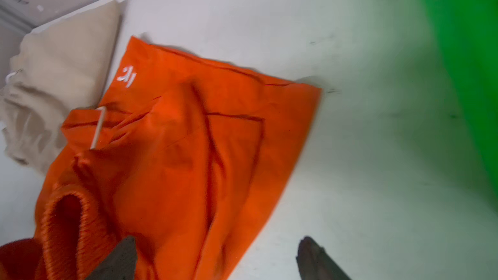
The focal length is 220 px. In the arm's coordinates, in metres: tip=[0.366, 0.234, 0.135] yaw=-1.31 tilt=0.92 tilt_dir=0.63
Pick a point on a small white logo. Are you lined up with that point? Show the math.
Small white logo: pixel (126, 76)
Where the gripper would land if lowered vertically: (274, 229)
Error right in the picture: about -0.215 m
Error up in the picture: about 0.207 m
Picture right, in the arm's axes = (cos(yaw), sin(yaw)) = (cos(-1.31), sin(-1.31)) = (0.258, -0.966)
Picture up, in the arm's axes = (-sin(yaw), cos(yaw)) = (0.966, 0.258)
Move = error right * picture right + error up * picture up = -0.215 * (0.258, -0.966) + 0.207 * (0.966, 0.258) = (0.144, 0.261) m
New position = tip + move = (0.366, 0.234) + (0.144, 0.261) = (0.510, 0.495) m
Distance to move = sqrt(0.144^2 + 0.261^2) = 0.298 m
Lined up (within 0.02 m)? 0.298 >= 0.02, so no
